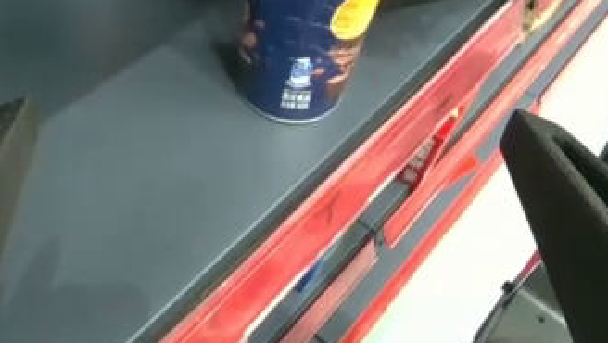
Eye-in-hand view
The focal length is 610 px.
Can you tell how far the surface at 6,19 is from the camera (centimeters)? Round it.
Roughly 38 centimeters.

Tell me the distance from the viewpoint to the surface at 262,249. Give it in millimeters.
That's 324 millimeters.

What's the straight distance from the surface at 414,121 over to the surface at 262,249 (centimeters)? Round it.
About 15 centimeters.

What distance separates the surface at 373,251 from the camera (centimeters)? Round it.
That's 86 centimeters.

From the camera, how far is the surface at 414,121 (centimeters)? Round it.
42 centimeters or so.

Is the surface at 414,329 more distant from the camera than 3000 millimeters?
no

